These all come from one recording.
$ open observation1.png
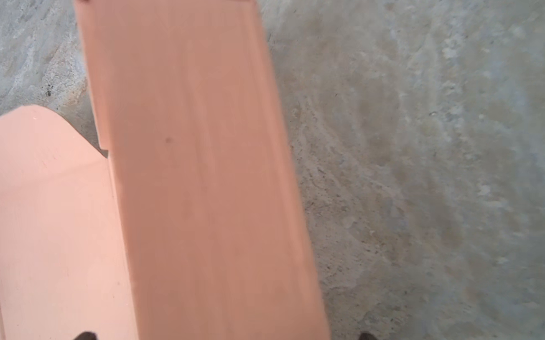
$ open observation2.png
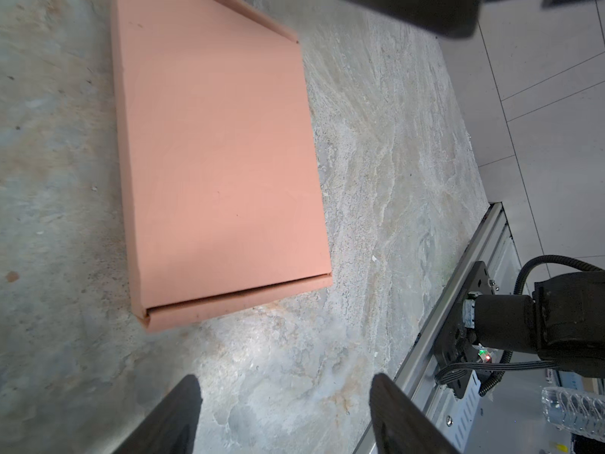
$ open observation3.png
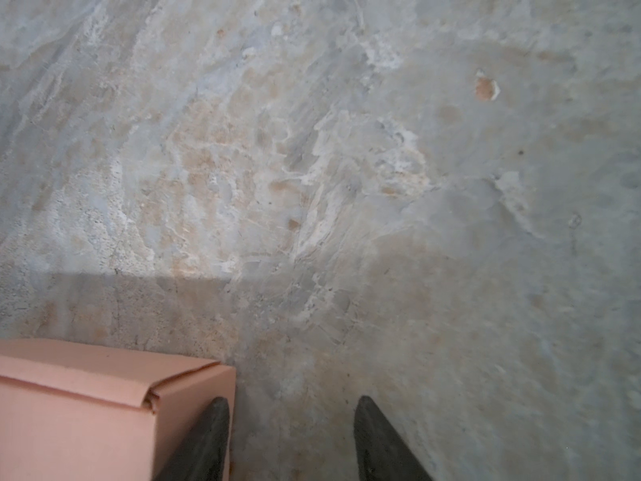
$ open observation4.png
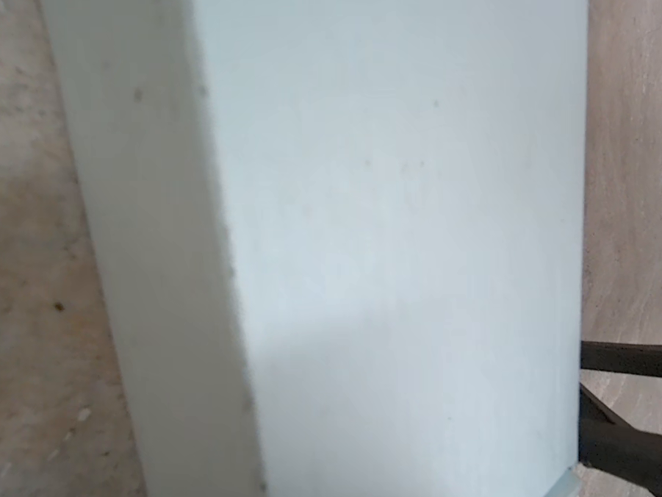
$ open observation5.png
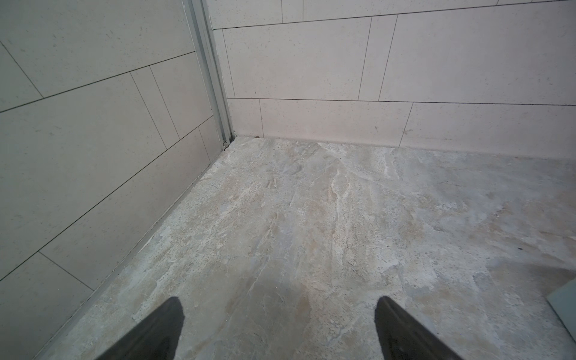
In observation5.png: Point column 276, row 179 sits 358 millimetres from the camera.
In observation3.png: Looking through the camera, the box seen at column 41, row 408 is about 71 millimetres away.
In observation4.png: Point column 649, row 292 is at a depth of 328 millimetres.
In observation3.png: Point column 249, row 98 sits 130 millimetres from the camera.
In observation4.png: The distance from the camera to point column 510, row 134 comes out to 99 millimetres.
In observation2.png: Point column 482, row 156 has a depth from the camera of 561 millimetres.
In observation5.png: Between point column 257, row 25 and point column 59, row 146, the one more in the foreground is point column 59, row 146.
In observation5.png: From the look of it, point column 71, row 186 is 251 millimetres from the camera.
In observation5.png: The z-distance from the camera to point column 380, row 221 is 273 millimetres.
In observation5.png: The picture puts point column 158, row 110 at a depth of 352 millimetres.
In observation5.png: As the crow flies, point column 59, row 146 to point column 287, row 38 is 378 millimetres.
